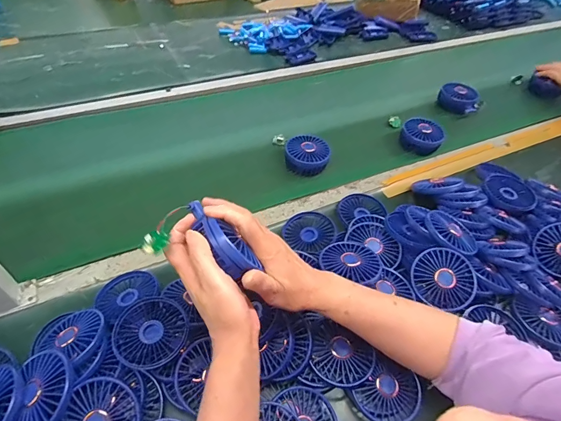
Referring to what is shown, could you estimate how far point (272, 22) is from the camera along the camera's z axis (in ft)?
3.586

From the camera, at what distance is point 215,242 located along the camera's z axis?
0.354m

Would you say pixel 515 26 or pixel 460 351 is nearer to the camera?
pixel 460 351

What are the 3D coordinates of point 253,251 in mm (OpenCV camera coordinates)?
(-29, 43, 379)

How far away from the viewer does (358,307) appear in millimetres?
406

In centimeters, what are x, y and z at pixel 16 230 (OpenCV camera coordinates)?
(-40.1, 3.0, 53.8)

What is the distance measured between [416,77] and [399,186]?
945 mm

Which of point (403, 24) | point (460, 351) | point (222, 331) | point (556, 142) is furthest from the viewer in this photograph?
point (403, 24)

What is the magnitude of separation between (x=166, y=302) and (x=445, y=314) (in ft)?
1.128

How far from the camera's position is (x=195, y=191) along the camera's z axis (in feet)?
2.435

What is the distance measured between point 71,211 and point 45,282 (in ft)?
0.474

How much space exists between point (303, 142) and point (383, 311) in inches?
15.68

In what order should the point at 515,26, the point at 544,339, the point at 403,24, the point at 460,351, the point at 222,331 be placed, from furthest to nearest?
1. the point at 515,26
2. the point at 403,24
3. the point at 544,339
4. the point at 460,351
5. the point at 222,331

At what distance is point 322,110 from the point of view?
95.8 cm

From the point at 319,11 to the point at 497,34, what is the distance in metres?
0.628

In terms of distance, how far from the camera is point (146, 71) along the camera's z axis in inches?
35.43

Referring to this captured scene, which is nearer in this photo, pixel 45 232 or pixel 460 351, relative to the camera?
pixel 460 351

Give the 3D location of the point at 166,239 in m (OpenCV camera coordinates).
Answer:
(-0.115, 0.029, 0.360)

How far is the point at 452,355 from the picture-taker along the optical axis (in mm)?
419

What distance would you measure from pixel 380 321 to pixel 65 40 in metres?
1.091

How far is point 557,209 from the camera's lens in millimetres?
654

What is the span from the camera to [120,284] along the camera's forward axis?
19.87 inches

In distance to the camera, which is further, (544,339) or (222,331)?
(544,339)
